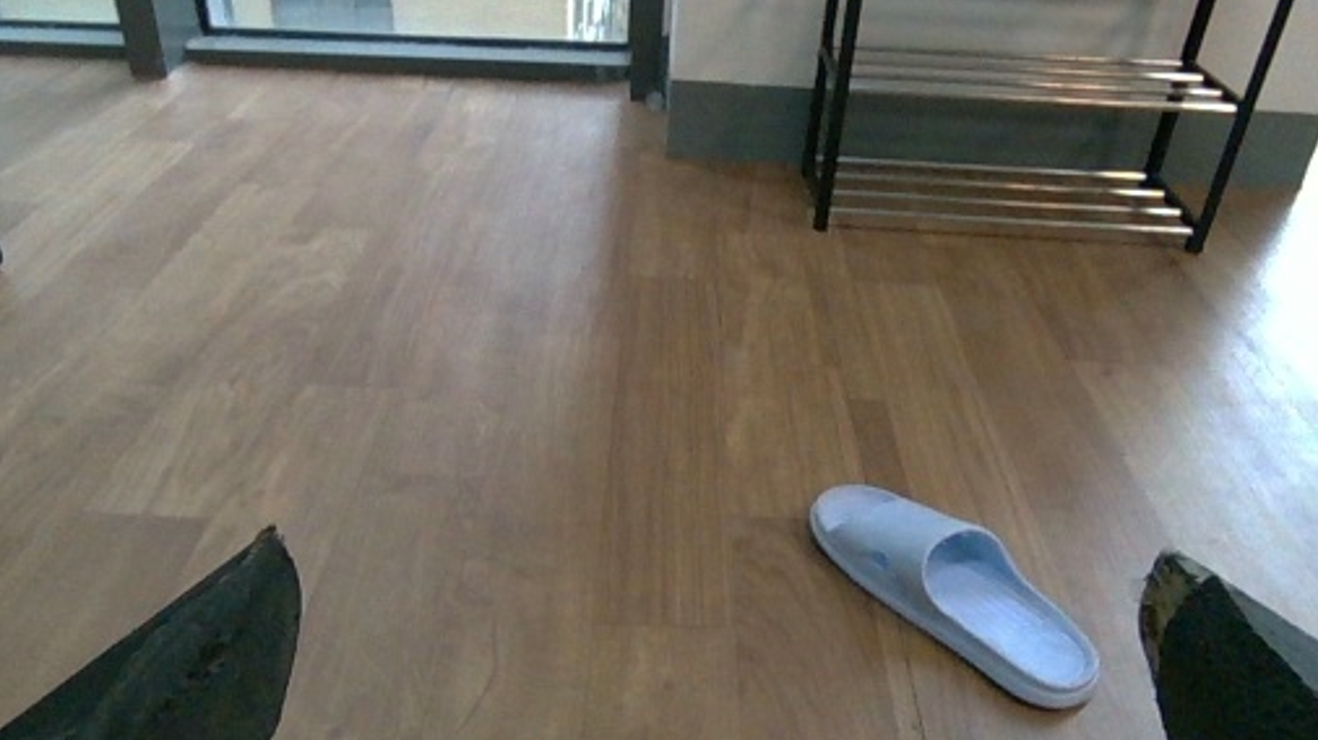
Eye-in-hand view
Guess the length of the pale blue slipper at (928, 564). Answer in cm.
22.7
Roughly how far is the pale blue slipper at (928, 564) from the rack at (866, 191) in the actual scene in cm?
75.1
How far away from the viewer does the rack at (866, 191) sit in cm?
138.2
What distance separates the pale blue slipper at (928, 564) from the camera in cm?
73.5
